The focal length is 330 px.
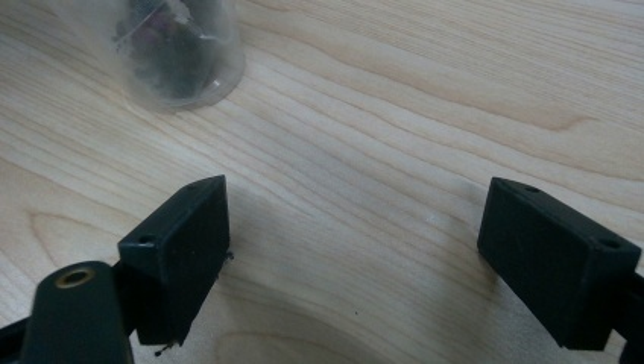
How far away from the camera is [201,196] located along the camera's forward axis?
0.08 meters

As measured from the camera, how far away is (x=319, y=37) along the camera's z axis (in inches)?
5.77

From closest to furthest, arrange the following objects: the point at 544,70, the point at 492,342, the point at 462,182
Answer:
the point at 492,342 → the point at 462,182 → the point at 544,70

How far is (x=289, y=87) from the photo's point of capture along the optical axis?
0.13m

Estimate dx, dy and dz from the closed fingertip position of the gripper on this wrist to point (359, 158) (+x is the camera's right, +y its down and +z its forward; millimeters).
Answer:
(5, -15, 6)

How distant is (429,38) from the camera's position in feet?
0.48

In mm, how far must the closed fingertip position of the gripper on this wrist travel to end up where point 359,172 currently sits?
11

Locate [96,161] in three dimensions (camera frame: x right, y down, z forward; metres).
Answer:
(-0.081, -0.007, 0.118)

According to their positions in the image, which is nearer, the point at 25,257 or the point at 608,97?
the point at 25,257

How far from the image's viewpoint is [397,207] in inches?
4.32

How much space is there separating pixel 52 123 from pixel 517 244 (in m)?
0.16

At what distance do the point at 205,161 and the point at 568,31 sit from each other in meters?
0.17

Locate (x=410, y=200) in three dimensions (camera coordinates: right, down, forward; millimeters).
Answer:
(30, 6, 111)

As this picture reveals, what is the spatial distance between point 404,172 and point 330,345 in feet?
0.20

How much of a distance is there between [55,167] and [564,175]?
18.0cm

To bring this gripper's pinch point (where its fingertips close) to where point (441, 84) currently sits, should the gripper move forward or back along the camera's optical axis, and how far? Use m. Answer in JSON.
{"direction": "forward", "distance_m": 0.021}

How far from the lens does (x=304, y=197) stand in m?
0.11

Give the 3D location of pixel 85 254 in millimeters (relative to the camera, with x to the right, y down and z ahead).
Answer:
(-74, 23, 103)

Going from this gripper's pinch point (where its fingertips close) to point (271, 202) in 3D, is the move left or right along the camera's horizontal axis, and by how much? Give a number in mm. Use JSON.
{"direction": "left", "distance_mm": 26}

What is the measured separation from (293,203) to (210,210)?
3.5 cm

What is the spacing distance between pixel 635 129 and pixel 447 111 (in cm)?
6.9

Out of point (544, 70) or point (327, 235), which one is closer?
point (327, 235)

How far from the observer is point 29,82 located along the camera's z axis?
0.14 metres

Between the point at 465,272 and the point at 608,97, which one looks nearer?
the point at 465,272

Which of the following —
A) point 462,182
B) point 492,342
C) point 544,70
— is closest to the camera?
point 492,342

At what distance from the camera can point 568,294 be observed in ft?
0.21

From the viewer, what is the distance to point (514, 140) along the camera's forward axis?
0.12m
